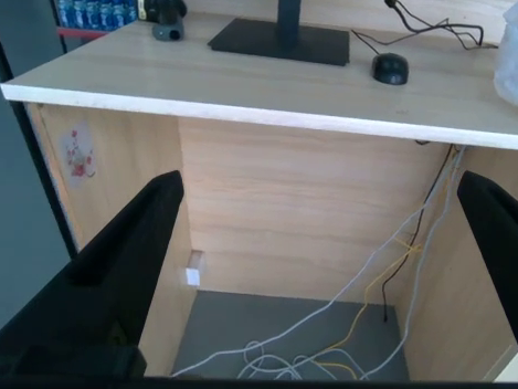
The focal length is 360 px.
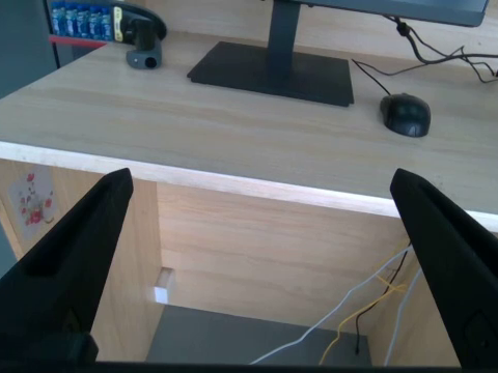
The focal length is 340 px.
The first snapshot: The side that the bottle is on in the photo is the left.
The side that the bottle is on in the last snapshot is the left.
